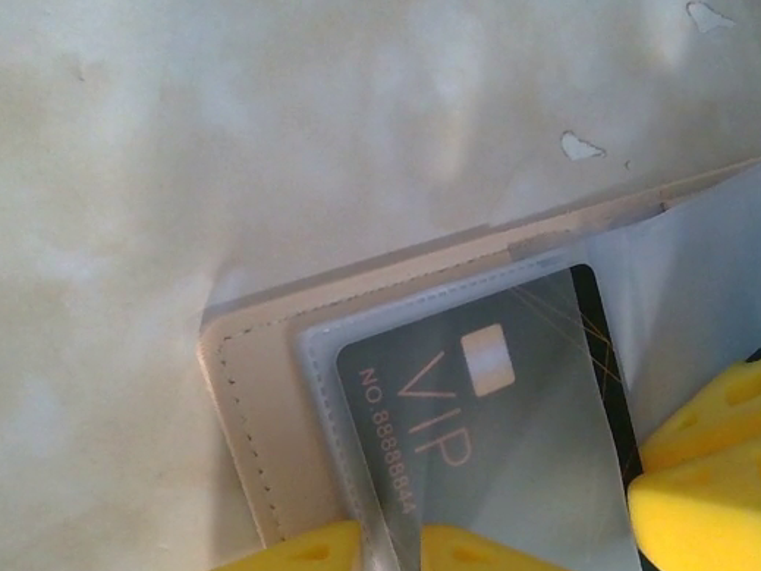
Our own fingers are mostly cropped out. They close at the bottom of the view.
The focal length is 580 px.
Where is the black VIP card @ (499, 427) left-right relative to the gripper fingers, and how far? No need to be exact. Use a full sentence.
The sideways correction needed to align the end effector with the black VIP card @ (499, 427) is 0.02m right.
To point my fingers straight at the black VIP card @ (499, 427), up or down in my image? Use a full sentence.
In the wrist camera image, pointing straight at the black VIP card @ (499, 427) requires the gripper to move up.
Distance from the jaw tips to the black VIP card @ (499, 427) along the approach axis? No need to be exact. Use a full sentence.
The along-axis distance from the fingertips to the black VIP card @ (499, 427) works out to 0.02m.
